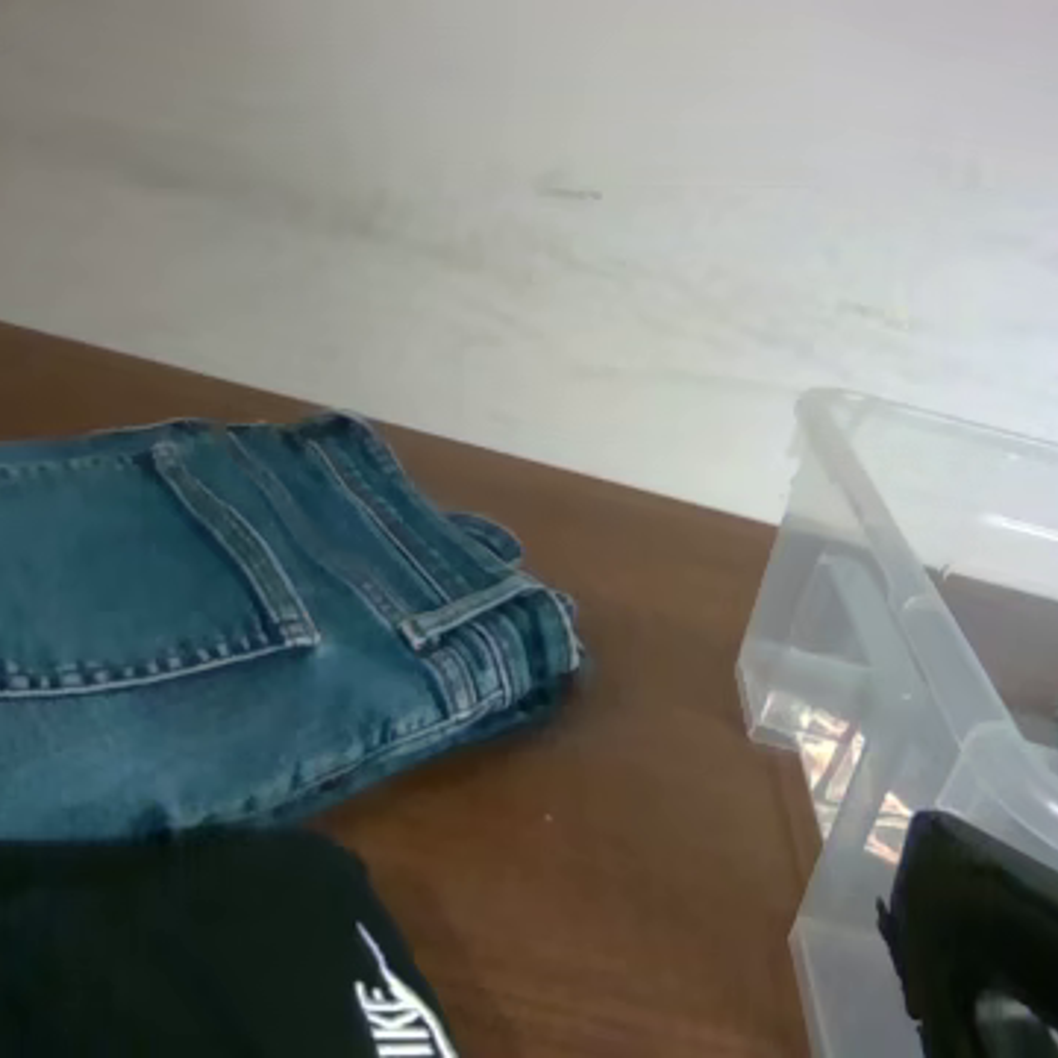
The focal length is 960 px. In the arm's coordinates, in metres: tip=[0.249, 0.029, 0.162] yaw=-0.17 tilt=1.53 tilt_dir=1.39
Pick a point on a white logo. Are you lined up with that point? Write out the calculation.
White logo: pixel (389, 1003)
Going straight down, the gripper lands: below the image
Offset right in the image ≈ 0.018 m
Offset up in the image ≈ 0.086 m
Image right, in the arm's axes = (cos(yaw), sin(yaw)) = (cos(-0.17), sin(-0.17)) = (0.986, -0.169)
Image up, in the arm's axes = (-sin(yaw), cos(yaw)) = (0.169, 0.986)
Move = offset right * image right + offset up * image up = 0.018 * (0.986, -0.169) + 0.086 * (0.169, 0.986) = (0.032, 0.082) m
Goal = tip + move = (0.249, 0.029) + (0.032, 0.082) = (0.281, 0.111) m
Length of the move = sqrt(0.032^2 + 0.082^2) = 0.088 m
Lined up (within 0.02 m)? 0.088 >= 0.02, so no
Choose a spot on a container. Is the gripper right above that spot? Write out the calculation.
Container: pixel (1003, 568)
Going straight down, the gripper lands: below the image
Offset right in the image ≈ 0.276 m
Offset up in the image ≈ 0.300 m
Image right, in the arm's axes = (cos(yaw), sin(yaw)) = (cos(-0.17), sin(-0.17)) = (0.986, -0.169)
Image up, in the arm's axes = (-sin(yaw), cos(yaw)) = (0.169, 0.986)
Move = offset right * image right + offset up * image up = 0.276 * (0.986, -0.169) + 0.300 * (0.169, 0.986) = (0.323, 0.249) m
Goal = tip + move = (0.249, 0.029) + (0.323, 0.249) = (0.572, 0.278) m
Length of the move = sqrt(0.323^2 + 0.249^2) = 0.408 m
Lined up (within 0.02 m)? 0.408 >= 0.02, so no
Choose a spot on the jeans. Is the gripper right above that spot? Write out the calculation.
Jeans: pixel (121, 633)
Going straight down, the gripper lands: below the image
Offset right in the image ≈ -0.080 m
Offset up in the image ≈ 0.189 m
Image right, in the arm's axes = (cos(yaw), sin(yaw)) = (cos(-0.17), sin(-0.17)) = (0.986, -0.169)
Image up, in the arm's axes = (-sin(yaw), cos(yaw)) = (0.169, 0.986)
Move = offset right * image right + offset up * image up = -0.080 * (0.986, -0.169) + 0.189 * (0.169, 0.986) = (-0.047, 0.200) m
Goal = tip + move = (0.249, 0.029) + (-0.047, 0.200) = (0.202, 0.229) m
Length of the move = sqrt((-0.047)^2 + 0.200^2) = 0.205 m
Lined up (within 0.02 m)? 0.205 >= 0.02, so no
